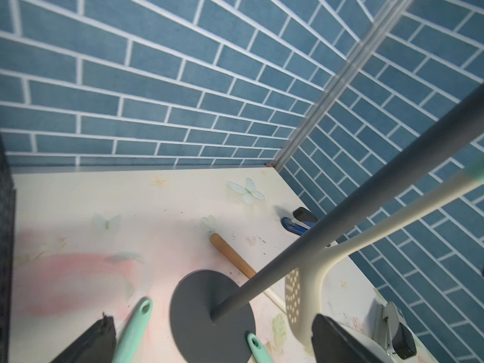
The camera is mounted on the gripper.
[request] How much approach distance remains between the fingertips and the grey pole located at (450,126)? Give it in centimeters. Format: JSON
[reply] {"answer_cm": 4.7}
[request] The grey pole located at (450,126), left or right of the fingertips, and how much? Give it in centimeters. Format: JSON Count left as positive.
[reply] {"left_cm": -11.8}
